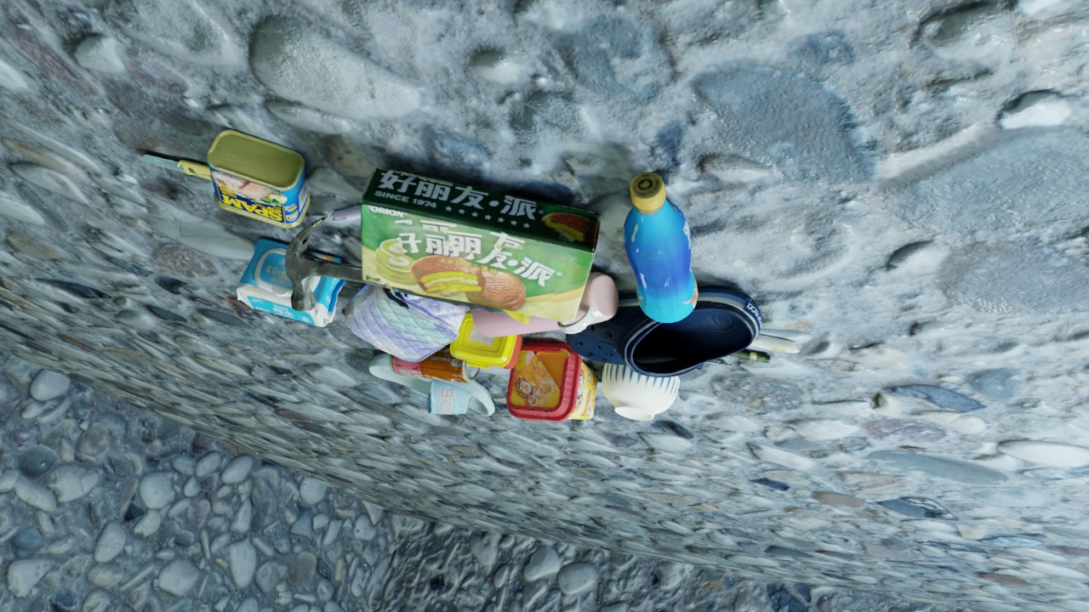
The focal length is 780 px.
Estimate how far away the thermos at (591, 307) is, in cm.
95.6
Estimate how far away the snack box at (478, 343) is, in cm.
111.7
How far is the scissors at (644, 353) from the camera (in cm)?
107.4
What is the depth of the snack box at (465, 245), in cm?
81.9
